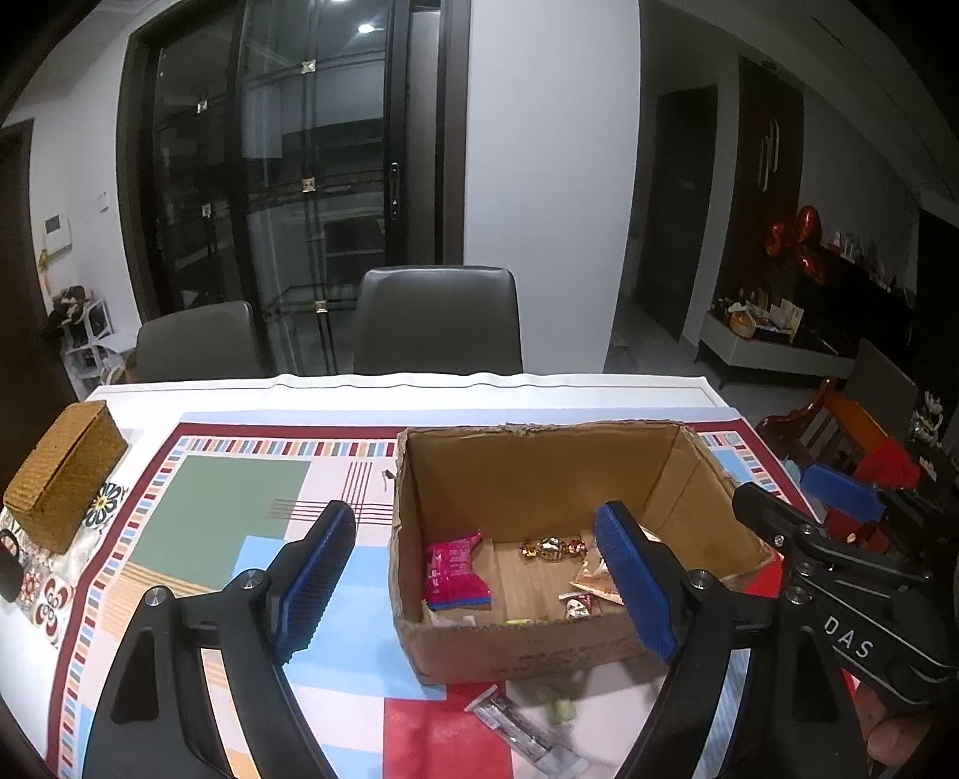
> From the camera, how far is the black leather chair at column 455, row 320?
Looks like 0.822 m.
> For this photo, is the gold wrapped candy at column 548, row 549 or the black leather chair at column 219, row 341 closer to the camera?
The gold wrapped candy sits closer.
